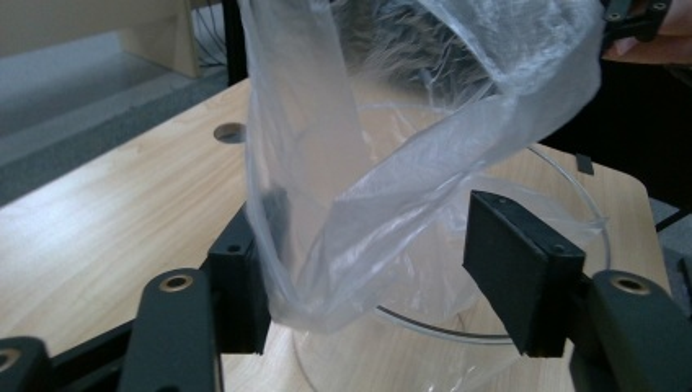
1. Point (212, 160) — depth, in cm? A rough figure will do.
42 cm.
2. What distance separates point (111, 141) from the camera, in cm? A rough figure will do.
140 cm.
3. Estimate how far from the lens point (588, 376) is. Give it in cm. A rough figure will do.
6 cm.
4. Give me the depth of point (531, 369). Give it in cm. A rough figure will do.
28 cm.
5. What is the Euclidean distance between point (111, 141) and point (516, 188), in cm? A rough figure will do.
151 cm.
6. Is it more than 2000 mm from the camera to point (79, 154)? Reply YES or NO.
NO.
